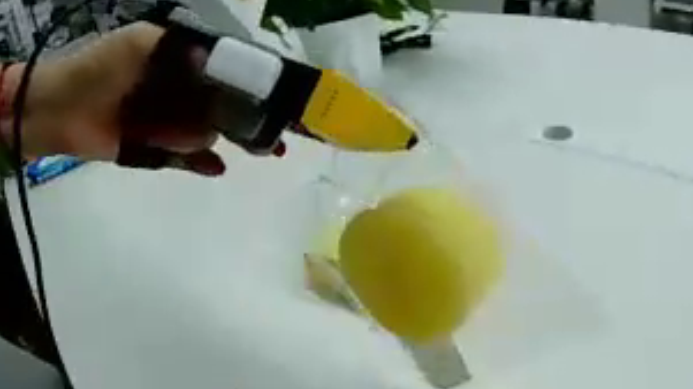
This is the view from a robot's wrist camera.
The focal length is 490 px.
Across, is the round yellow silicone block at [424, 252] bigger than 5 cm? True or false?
True
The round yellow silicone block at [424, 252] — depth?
About 22.7 cm from the camera.
